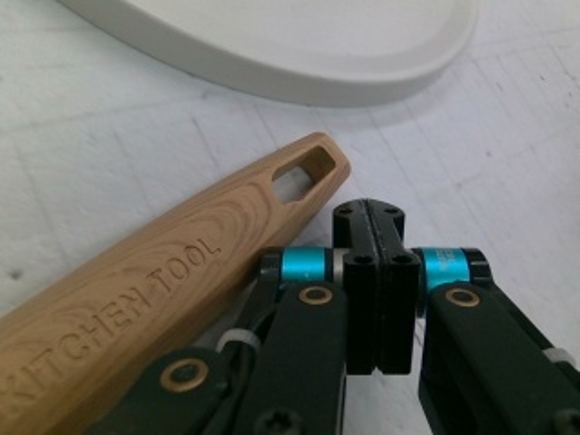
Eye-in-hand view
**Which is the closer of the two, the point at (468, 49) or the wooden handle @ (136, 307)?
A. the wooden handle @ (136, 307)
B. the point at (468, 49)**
A. the wooden handle @ (136, 307)

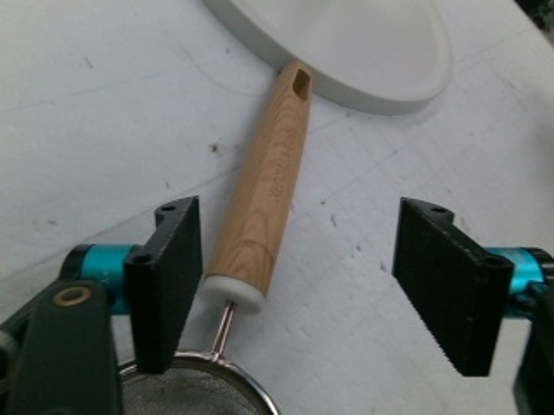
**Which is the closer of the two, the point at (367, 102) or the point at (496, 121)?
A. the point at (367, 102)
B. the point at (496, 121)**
A. the point at (367, 102)

